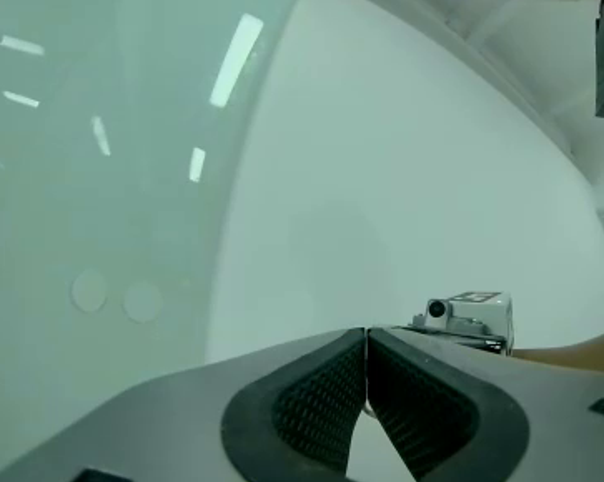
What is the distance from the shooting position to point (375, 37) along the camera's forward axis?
85.4 cm

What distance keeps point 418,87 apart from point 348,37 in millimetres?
362

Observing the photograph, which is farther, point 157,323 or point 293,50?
point 293,50

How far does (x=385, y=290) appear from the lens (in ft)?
2.048

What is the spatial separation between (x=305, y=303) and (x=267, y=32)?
84.0cm

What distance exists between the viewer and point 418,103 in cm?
82.4

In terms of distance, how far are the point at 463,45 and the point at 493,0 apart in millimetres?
465

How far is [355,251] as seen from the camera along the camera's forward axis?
623 millimetres

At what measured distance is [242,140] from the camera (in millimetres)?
593

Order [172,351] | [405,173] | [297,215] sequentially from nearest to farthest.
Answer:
[172,351], [297,215], [405,173]

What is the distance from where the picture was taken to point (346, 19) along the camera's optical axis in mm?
831

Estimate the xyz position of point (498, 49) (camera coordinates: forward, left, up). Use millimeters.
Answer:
(1388, -1672, 1722)

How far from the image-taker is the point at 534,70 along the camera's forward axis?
1.377 meters

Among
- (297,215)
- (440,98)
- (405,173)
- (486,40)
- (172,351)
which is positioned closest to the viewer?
(172,351)

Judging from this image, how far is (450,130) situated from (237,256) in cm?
94.0

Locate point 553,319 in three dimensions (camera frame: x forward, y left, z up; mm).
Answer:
(818, -1165, -438)

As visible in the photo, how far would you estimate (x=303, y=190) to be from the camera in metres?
0.618

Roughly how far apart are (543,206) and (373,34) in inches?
51.41

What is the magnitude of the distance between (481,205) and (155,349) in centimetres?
109.9

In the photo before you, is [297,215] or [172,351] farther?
[297,215]

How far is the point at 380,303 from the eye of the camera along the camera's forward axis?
613mm

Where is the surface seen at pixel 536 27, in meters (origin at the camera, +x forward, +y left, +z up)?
(1.025, -1.845, 1.772)

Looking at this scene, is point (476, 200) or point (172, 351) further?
point (476, 200)
